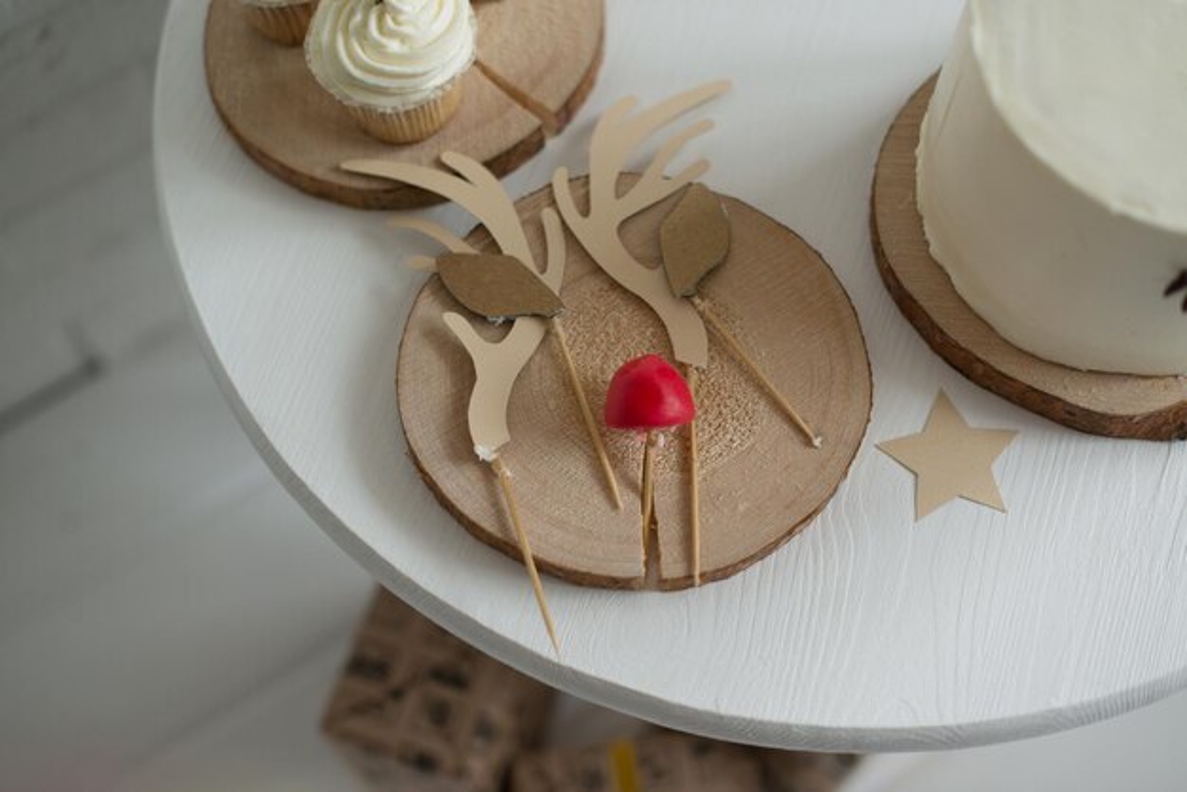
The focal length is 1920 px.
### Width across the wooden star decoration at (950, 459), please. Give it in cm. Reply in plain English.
To fit around the wooden star decoration at (950, 459), the fingers should spread 4.9 centimetres.

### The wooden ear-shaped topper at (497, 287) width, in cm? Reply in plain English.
To grasp the wooden ear-shaped topper at (497, 287), the gripper must open about 2.8 centimetres.

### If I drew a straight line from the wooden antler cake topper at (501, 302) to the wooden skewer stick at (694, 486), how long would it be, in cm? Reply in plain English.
The wooden skewer stick at (694, 486) lies at a distance from the wooden antler cake topper at (501, 302) of about 12.0 centimetres.

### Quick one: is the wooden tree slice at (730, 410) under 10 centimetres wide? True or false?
False

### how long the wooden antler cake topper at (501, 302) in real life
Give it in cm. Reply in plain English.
End to end, the wooden antler cake topper at (501, 302) spans about 22.1 centimetres.

